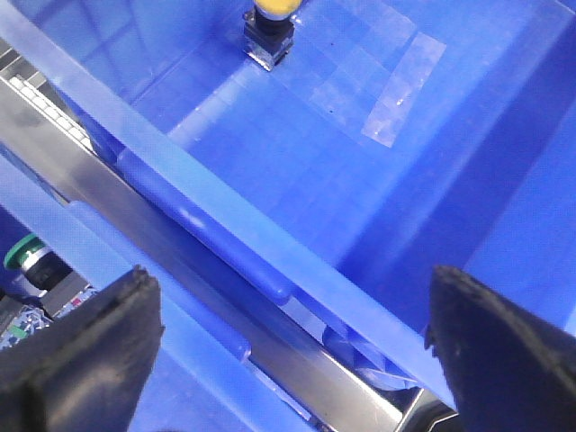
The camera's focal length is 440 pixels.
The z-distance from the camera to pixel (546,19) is 17 inches.
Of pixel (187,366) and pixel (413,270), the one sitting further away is pixel (413,270).
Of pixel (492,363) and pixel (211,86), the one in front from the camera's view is pixel (492,363).
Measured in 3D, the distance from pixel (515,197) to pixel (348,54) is 7 inches.
